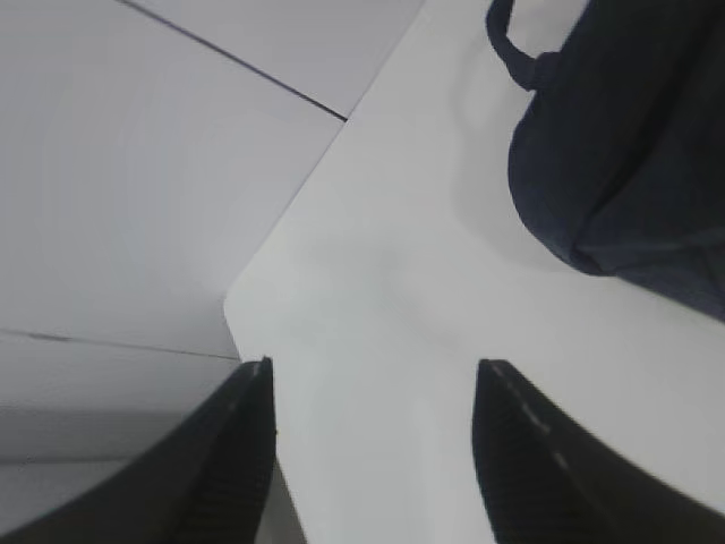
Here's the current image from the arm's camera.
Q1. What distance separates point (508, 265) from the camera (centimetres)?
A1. 43.8

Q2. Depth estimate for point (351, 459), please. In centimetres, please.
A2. 50.3

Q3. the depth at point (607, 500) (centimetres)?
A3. 7.4

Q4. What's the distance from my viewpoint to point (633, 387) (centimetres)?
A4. 35.6

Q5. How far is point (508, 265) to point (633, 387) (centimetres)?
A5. 12.5

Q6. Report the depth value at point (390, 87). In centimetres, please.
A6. 59.0

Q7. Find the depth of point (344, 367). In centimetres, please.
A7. 53.8

